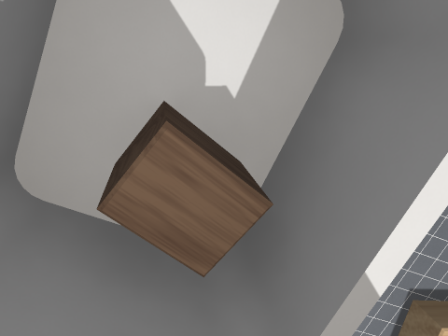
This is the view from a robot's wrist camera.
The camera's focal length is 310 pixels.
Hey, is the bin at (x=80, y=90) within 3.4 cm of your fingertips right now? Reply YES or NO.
NO
